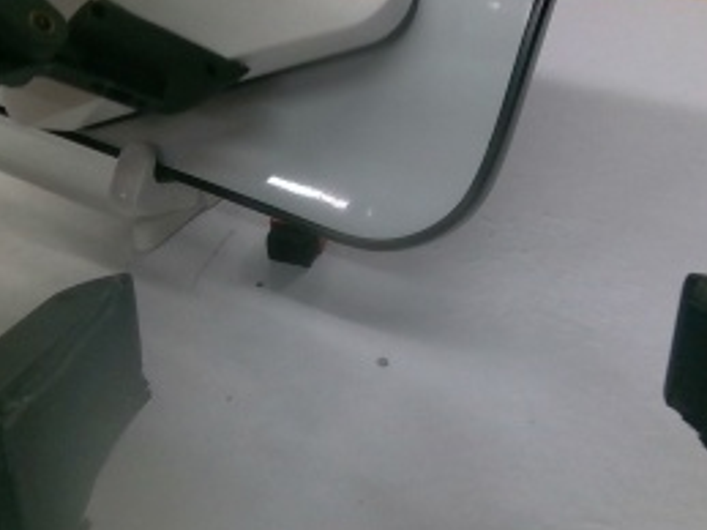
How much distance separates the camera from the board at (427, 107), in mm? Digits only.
147
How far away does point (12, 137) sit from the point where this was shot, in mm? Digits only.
240
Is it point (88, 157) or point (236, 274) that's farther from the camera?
point (88, 157)
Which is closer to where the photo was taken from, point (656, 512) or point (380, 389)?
point (656, 512)
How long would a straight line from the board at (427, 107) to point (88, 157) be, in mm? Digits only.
147
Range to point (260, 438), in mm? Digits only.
146
